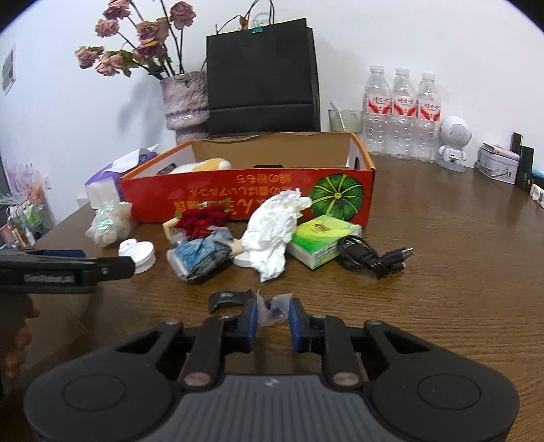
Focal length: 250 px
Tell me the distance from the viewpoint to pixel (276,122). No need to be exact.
Around 51 centimeters.
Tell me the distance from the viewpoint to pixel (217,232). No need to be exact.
Around 23 centimeters.
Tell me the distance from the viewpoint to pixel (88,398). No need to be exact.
Around 4 centimeters.
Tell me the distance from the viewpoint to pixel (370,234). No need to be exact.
Around 27 centimeters.
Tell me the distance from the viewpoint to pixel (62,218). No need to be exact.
Around 122 centimeters.
